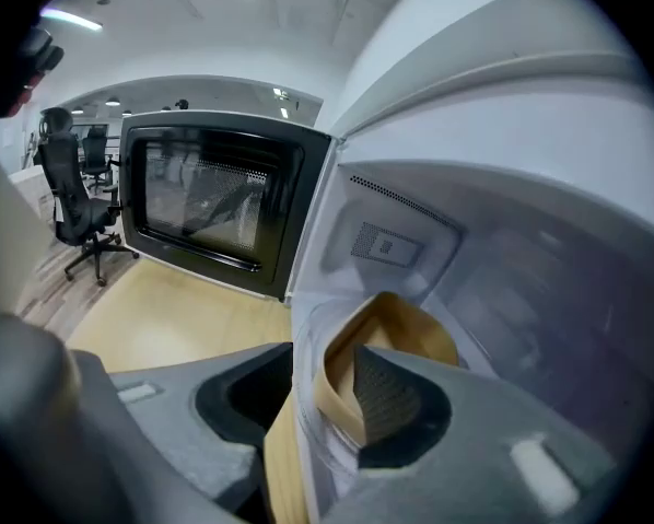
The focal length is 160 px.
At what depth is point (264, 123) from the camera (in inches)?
5.76

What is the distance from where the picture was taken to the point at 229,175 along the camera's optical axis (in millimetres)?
182

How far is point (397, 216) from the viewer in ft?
0.738

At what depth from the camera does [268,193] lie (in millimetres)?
191

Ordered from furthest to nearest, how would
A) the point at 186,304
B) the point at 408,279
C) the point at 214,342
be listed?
the point at 408,279
the point at 186,304
the point at 214,342

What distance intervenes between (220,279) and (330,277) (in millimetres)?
180

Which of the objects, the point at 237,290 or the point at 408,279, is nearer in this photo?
the point at 237,290

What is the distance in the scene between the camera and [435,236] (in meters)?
0.267

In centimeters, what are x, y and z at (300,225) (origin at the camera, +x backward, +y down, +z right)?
(-20.6, -4.6, -3.4)

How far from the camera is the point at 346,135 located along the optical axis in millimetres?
142

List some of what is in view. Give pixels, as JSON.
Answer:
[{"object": "tan container", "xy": [399, 323]}]

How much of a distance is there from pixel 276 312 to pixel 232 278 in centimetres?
8.8

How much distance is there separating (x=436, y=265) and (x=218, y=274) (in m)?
0.402

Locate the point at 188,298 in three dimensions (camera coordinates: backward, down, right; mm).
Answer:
(-212, 56, -216)

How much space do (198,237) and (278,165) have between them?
0.167 meters

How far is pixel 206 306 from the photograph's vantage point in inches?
8.45

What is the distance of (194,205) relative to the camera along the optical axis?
0.646 feet
